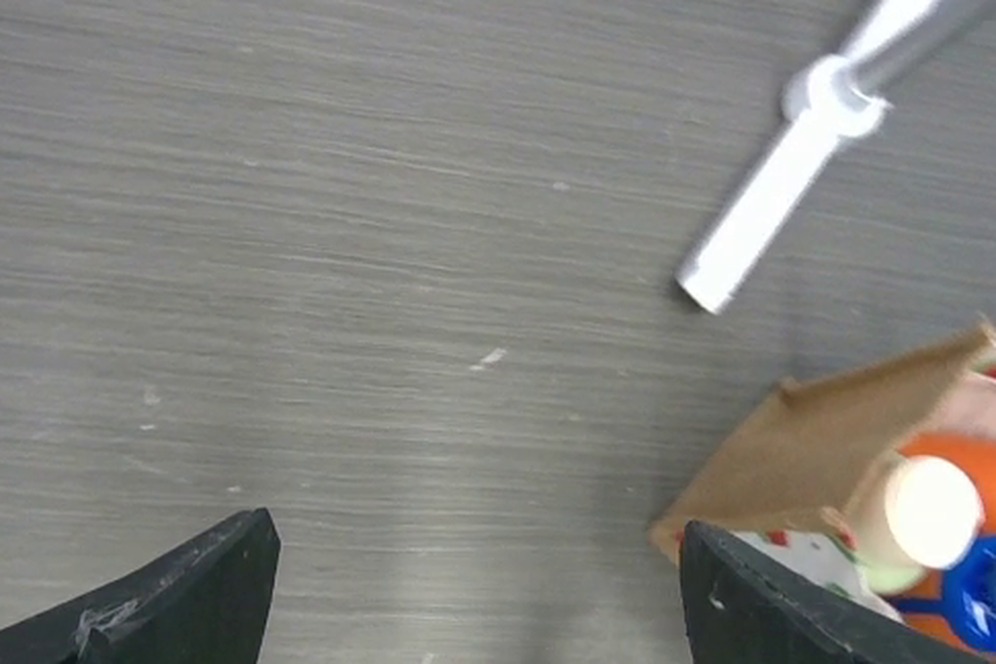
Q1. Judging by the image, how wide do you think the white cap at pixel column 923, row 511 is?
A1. 5.6 cm

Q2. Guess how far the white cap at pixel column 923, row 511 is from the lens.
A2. 33.6 cm

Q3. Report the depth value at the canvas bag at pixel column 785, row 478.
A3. 39.5 cm

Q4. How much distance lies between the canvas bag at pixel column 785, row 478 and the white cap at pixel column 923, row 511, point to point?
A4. 7.0 cm

